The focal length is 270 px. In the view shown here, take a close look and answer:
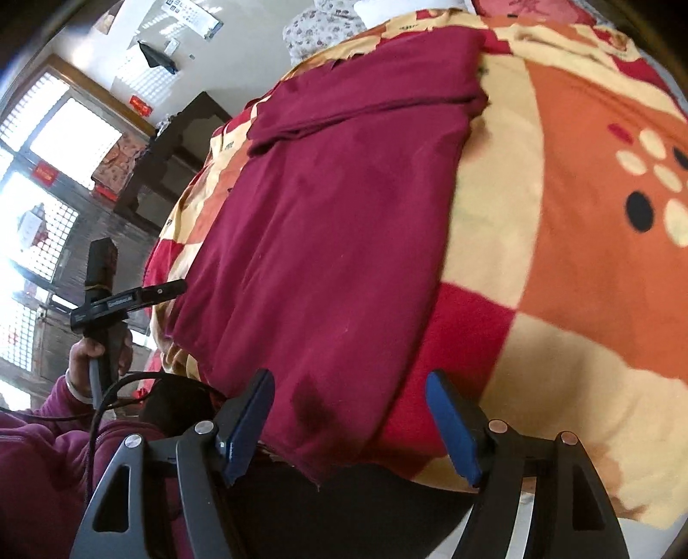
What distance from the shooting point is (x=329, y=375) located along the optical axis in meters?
0.155

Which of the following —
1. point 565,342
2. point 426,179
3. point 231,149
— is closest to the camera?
point 565,342

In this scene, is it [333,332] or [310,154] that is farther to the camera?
[310,154]

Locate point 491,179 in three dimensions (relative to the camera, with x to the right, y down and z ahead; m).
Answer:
(0.104, -0.089, 0.154)

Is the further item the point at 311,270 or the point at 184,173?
the point at 184,173

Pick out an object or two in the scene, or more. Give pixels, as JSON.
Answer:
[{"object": "bed", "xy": [580, 240]}]

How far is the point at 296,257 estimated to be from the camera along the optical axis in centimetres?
21.7

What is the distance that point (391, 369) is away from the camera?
141 millimetres

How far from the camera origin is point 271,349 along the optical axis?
0.636 ft

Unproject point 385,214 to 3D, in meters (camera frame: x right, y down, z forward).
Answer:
(0.029, -0.065, 0.183)

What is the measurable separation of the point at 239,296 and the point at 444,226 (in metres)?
0.194

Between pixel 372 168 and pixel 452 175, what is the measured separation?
2.93 inches

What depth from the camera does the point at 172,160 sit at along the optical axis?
1875 mm

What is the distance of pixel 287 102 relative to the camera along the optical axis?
1.140ft

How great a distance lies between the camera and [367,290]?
0.547 feet

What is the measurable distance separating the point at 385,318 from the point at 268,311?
0.100m

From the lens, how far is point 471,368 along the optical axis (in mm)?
125
